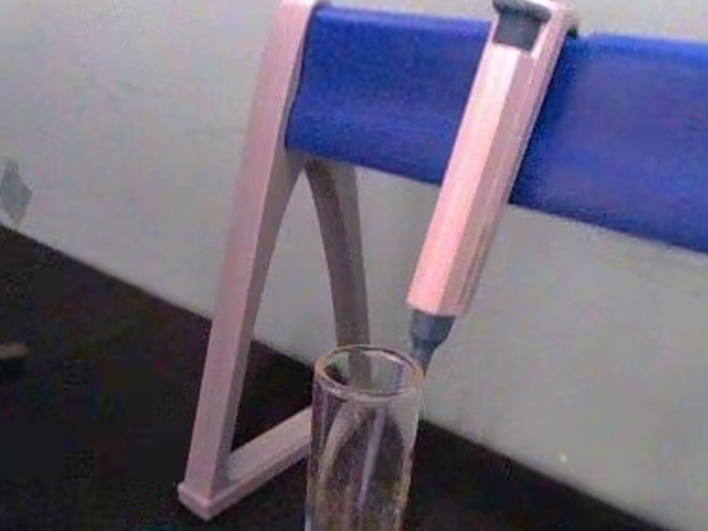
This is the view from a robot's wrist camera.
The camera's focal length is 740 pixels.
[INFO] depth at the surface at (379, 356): 11.9 centimetres.
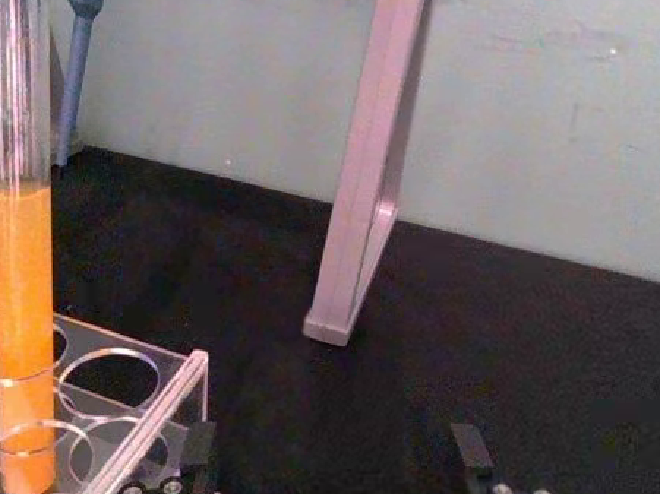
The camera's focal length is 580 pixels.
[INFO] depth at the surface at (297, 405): 28.0 centimetres.
